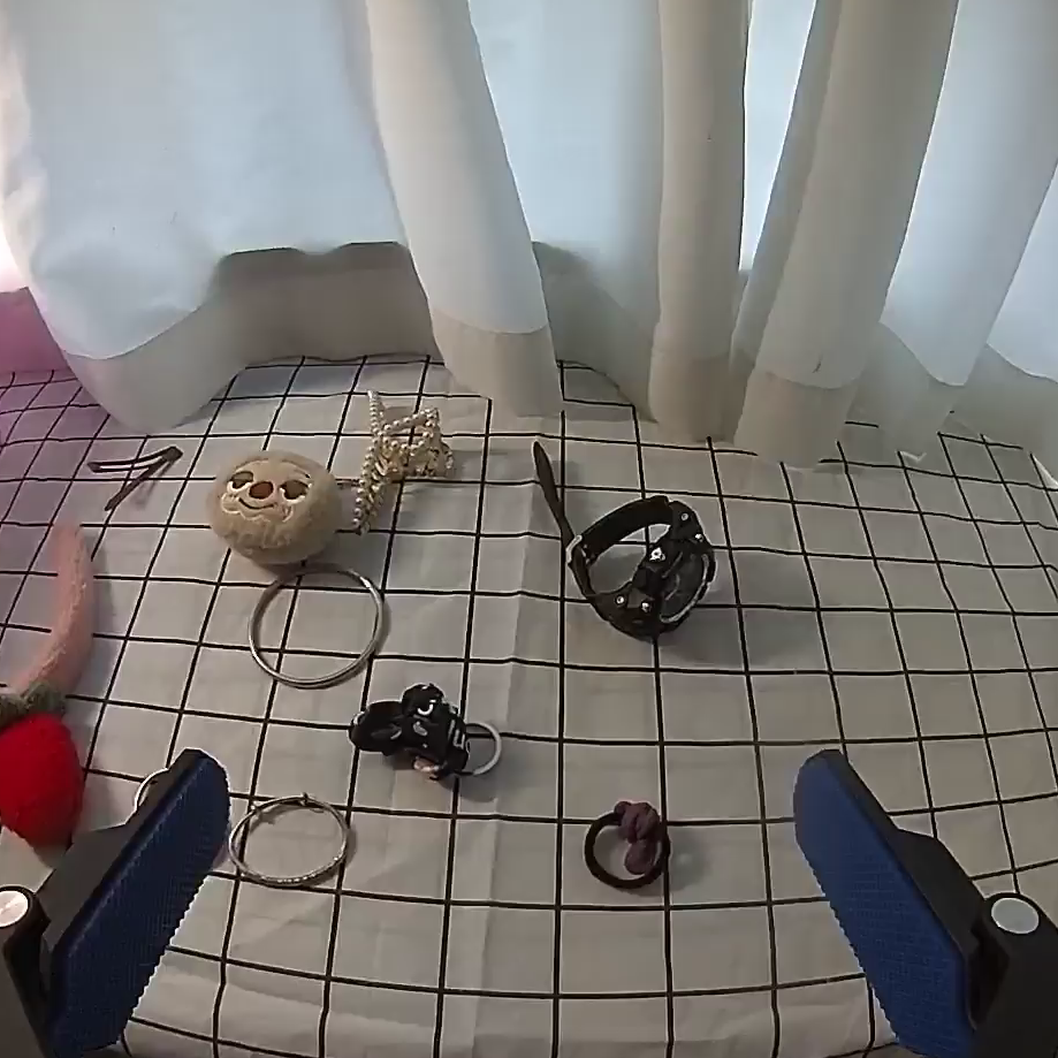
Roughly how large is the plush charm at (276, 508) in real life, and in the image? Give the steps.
Real size: about 6.4 cm
Endpoints: (235, 550), (321, 464)
Size in pixels = sqrt((321 - 235)^2 + (550 - 464)^2) = 122 px
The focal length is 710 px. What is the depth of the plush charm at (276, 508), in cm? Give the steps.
Depth = focal length * real size / size in pixels = 710 * 6.4 / 122 = 37.2 cm
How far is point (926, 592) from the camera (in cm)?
37.2
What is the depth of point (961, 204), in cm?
30.1
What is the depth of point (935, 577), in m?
0.380
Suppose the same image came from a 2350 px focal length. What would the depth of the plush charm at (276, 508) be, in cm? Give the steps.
Depth = focal length * real size / size in pixels = 2350 * 6.4 / 122 = 123.3 cm
